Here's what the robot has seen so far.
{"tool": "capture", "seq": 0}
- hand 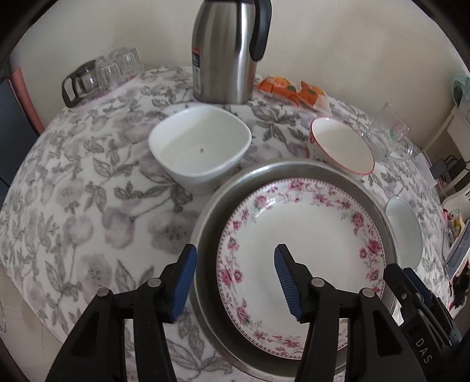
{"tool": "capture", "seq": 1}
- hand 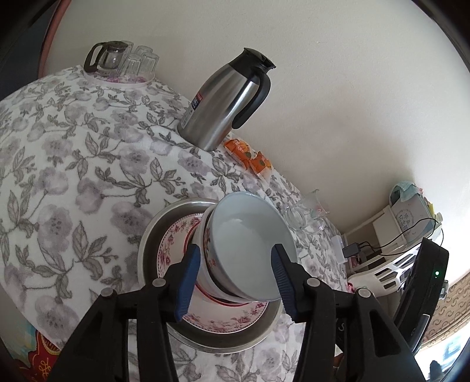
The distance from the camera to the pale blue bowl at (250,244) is 7.7 inches.
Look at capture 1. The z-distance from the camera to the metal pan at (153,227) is 8.2 inches.
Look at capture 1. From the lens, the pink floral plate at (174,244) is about 9.2 inches away.
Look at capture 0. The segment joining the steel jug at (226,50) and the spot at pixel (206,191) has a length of 9.3 inches.
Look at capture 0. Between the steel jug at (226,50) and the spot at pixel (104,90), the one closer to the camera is the steel jug at (226,50).
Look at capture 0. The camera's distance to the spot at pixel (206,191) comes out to 8.6 inches.
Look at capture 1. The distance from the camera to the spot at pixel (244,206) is 7.9 inches.
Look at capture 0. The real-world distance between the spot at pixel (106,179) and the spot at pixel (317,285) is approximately 11.2 inches.
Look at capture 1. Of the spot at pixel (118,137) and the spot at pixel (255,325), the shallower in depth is the spot at pixel (255,325).
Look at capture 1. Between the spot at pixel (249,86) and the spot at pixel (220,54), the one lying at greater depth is the spot at pixel (220,54).
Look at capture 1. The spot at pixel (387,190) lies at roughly 23.2 inches from the camera.
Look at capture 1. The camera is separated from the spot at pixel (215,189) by 15.4 inches.
